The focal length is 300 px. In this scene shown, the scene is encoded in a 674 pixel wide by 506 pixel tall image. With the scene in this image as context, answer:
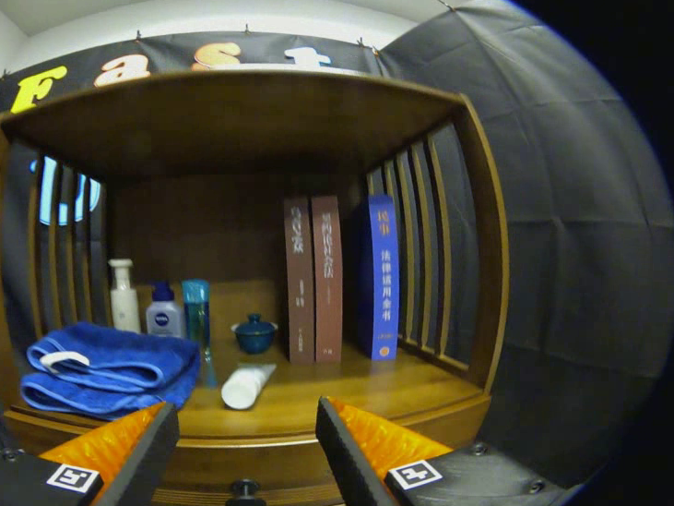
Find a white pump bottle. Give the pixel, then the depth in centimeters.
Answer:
(123,297), 36.2 centimeters

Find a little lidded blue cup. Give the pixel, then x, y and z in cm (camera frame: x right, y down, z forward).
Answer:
[254, 333], at (-12.0, 13.9, 42.6)

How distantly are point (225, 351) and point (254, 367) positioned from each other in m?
0.100

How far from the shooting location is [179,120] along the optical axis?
0.968ft

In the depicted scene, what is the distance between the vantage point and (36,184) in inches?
9.09

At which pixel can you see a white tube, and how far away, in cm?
[247, 386], 25.5 cm

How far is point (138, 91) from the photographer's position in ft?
0.688

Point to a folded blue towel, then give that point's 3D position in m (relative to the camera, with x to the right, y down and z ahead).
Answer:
(107, 370), at (-0.217, 0.131, 0.209)

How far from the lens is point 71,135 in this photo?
23.9 centimetres

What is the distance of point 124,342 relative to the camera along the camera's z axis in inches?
10.71

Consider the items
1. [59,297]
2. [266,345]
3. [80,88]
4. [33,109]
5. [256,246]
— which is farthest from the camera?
[80,88]

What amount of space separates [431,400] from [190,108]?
44.8cm

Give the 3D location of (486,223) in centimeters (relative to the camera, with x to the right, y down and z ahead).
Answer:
(17.1, -4.0, 30.7)

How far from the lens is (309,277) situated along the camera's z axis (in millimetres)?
419

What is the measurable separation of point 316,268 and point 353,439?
0.336 m

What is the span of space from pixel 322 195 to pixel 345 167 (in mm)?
81

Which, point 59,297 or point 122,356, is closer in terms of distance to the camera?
point 122,356

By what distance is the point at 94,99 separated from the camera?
19.1 cm

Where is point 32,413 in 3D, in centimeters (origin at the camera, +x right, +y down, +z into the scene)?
(-28.6, 18.2, 13.6)

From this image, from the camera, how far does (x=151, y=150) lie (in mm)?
366

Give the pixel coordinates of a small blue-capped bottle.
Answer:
(164, 310)

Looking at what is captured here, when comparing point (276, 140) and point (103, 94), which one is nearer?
point (103, 94)
